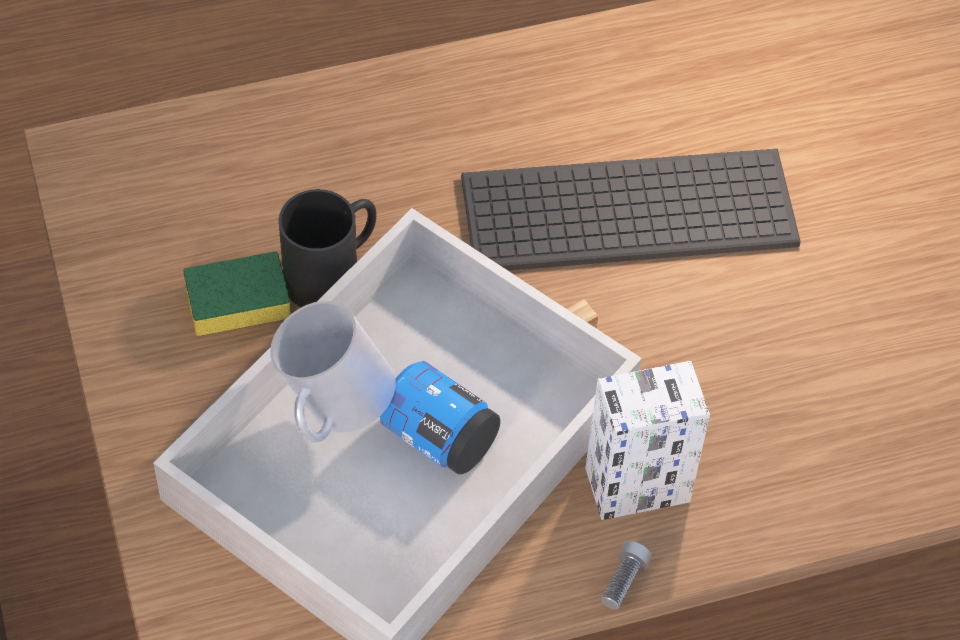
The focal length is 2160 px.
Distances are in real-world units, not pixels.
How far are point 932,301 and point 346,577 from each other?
0.71 meters

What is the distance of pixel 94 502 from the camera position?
3.00 m

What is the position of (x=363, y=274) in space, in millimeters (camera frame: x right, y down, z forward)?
(-121, -47, 2248)

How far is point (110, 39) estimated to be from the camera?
347.4 centimetres

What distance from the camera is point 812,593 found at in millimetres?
2957

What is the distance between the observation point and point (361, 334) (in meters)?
2.10

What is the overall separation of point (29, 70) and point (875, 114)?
1.52 meters

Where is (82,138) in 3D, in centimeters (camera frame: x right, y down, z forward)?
(-44.6, -20.4, 242.0)

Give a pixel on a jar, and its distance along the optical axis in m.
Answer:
[440,418], 2.138 m

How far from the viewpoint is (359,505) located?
2.17 metres

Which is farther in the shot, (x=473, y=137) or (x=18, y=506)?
(x=18, y=506)

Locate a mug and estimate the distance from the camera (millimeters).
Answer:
[317, 230], 2305 millimeters

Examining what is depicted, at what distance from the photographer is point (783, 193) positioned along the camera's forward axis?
7.831 ft

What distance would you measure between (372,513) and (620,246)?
1.371 ft

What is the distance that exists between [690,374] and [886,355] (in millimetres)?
322

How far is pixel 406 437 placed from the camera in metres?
2.17

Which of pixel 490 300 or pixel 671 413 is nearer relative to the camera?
pixel 671 413

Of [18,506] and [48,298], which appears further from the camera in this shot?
[48,298]

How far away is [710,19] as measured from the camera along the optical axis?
2545 millimetres
